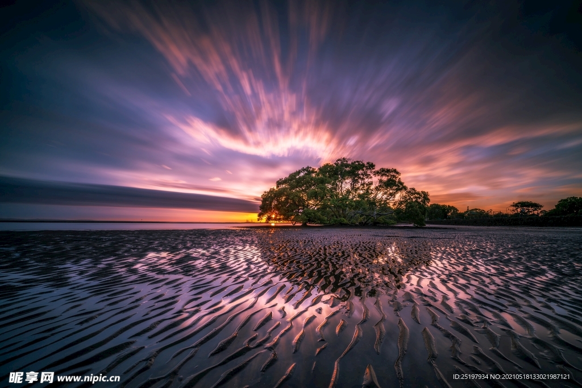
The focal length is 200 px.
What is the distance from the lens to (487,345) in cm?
331

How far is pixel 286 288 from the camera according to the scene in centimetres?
601

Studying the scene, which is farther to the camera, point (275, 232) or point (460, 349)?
point (275, 232)

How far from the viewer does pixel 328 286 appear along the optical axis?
6266 millimetres

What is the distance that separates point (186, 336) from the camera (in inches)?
140

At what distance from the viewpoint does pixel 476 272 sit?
7.73m

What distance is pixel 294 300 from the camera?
17.1ft

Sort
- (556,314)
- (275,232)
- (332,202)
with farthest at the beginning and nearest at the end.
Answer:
(332,202) > (275,232) > (556,314)

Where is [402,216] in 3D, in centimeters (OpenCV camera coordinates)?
(2820, 563, 5138)

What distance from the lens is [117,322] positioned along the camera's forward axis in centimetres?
397

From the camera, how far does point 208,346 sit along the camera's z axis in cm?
326

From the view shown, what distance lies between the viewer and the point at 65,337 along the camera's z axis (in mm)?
3463

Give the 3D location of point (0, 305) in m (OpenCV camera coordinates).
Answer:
(-6.60, 2.54, 4.60)

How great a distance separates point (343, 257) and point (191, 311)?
8213 millimetres

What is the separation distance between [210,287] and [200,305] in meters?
1.32

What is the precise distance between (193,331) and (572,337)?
6.73 metres

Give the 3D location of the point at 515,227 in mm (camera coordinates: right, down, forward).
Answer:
(54489, 8129, 49062)

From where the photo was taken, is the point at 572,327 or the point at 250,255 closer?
the point at 572,327

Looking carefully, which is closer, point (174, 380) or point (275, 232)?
point (174, 380)

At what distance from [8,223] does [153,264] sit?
9535 centimetres

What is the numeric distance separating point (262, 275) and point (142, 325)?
395cm

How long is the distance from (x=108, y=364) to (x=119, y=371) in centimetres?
29

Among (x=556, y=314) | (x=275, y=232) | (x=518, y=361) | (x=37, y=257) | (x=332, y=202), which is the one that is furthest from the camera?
(x=332, y=202)
